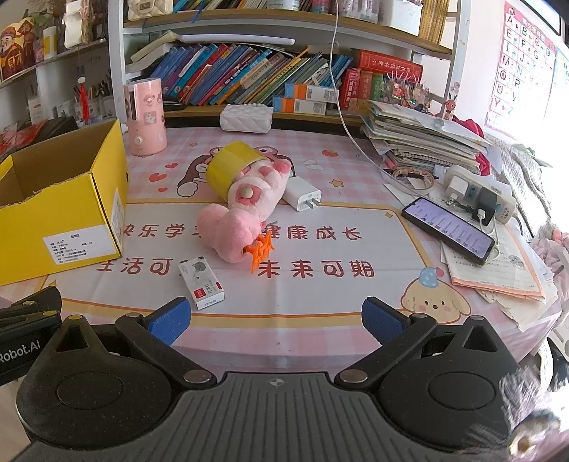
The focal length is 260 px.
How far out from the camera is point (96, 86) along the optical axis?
696 millimetres

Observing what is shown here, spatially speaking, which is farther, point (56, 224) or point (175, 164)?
point (175, 164)

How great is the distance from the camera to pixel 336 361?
212mm

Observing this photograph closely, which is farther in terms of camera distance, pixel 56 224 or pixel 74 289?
pixel 74 289

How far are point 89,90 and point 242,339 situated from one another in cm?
101.8

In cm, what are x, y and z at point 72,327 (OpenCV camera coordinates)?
(-6.9, 3.1, 6.6)

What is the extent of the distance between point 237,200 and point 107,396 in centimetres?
26.9

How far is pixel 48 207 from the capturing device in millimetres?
201

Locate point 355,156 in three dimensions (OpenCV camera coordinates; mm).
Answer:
(179, -177, 557)

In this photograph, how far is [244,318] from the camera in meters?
0.241

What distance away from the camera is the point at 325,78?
0.648 m

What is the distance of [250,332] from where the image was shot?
0.758 ft

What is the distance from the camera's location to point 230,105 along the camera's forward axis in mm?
612

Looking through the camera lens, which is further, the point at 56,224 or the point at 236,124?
the point at 236,124

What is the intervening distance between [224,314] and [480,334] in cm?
21.8

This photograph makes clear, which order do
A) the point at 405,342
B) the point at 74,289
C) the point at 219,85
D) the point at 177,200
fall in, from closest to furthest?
1. the point at 405,342
2. the point at 74,289
3. the point at 177,200
4. the point at 219,85

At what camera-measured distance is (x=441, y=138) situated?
0.465 metres

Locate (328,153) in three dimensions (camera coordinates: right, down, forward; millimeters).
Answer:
(117, -181, 556)

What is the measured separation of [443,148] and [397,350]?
0.560m

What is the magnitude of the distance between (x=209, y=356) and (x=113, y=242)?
172 millimetres

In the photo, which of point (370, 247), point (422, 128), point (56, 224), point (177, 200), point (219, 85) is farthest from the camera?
point (219, 85)

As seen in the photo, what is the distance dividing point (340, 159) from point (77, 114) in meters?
0.965

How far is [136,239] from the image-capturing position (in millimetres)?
311
